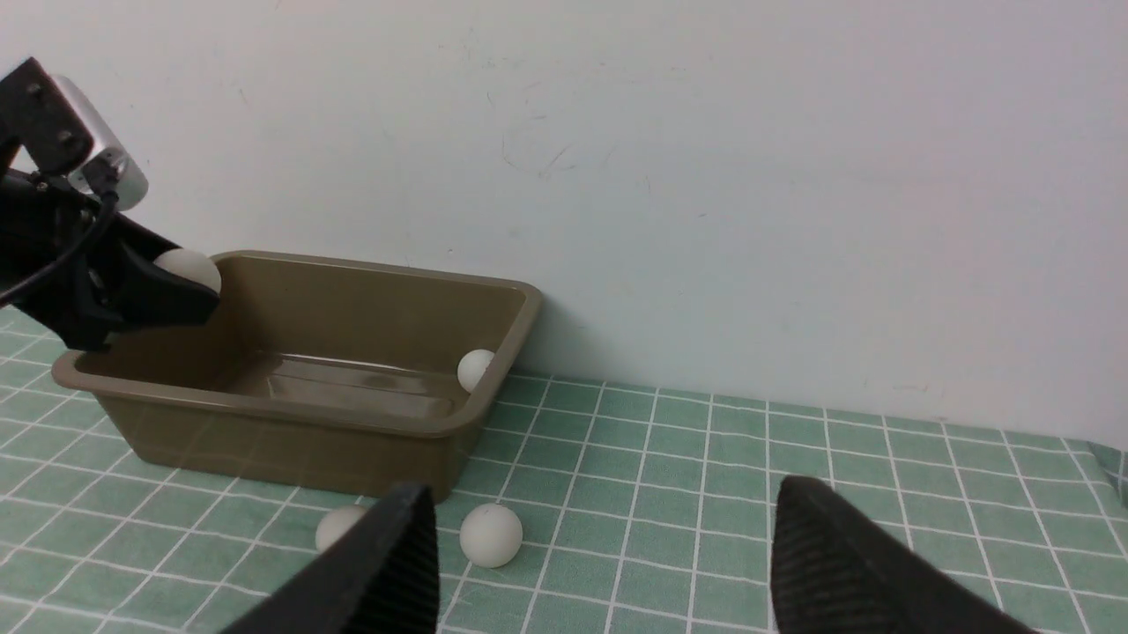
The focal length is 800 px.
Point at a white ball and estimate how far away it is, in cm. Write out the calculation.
Location: (491, 535)
Endpoints: (491, 504), (491, 567)
Apparent span = 567 − 504 = 63 px
Real span ≈ 3.9 cm
Depth = focal length × real span / apparent span = 800 × 3.9 / 63 = 49.5 cm
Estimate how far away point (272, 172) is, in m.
0.681
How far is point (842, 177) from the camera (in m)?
0.590
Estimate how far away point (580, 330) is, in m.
0.704
